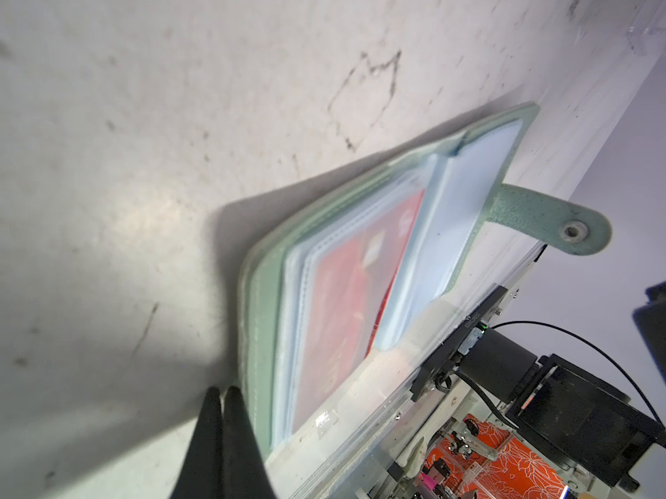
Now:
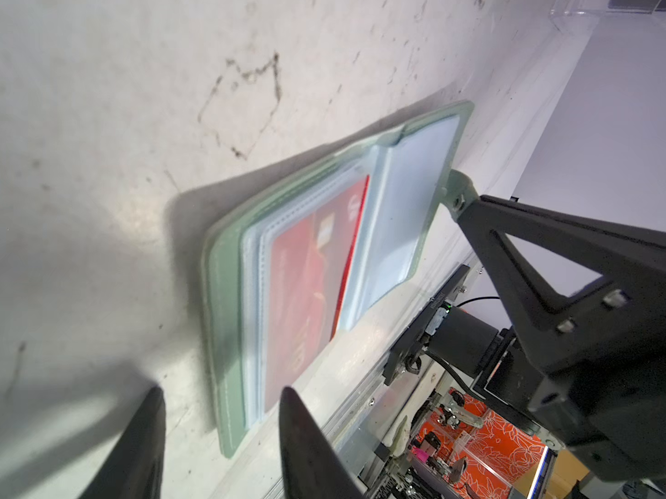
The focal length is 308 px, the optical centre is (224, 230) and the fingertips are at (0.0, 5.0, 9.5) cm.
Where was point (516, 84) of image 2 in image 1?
[584, 101]
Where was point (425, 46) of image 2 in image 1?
[517, 54]
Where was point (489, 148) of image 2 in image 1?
[546, 167]
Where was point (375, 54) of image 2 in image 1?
[476, 58]
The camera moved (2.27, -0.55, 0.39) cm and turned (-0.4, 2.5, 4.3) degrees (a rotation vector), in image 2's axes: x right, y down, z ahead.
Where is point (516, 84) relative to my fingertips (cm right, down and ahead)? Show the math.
Same point in image 1: (584, 101)
Lens distortion: small
Corrected for the turn = (584, 101) rotated by (0.4, -2.5, -4.3) degrees = (545, 80)
Shift in x = 545 - 516 = 29 px
Pixels from centre = 545 - 224 = 321 px
Depth = (focal length × move right - pixels from centre × move ahead) / shift = (308 × 2.27 - 321 × 0.39) / 29 = (699.16 - 125.19) / 29 = 573.97 / 29 = 19.8 cm
Right of the camera ≈ 18.9 cm
Down from the camera ≈ -8.8 cm
Offset = (right, down, depth) - fingertips = (18.9, -8.8, 19.8) - (0.0, 5.0, 9.5) = (18.9, -13.8, 10.3) cm
Between the fingers? no
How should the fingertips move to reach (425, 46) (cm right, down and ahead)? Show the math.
Same point in image 1: (517, 54)
Lens distortion: small
Corrected for the turn = (517, 54) rotated by (0.4, -2.5, -4.3) degrees = (480, 38)
Shift in x = 480 - 425 = 55 px
Pixels from centre = 480 - 224 = 256 px
Depth = (focal length × move right - pixels from centre × move ahead) / shift = (308 × 2.27 - 256 × 0.39) / 55 = (699.16 - 99.84) / 55 = 599.32 / 55 = 10.9 cm
Right of the camera ≈ 7.1 cm
Down from the camera ≈ -6.1 cm
Offset = (right, down, depth) - fingertips = (7.1, -6.1, 10.9) - (0.0, 5.0, 9.5) = (7.1, -11.1, 1.4) cm
Between the fingers? no
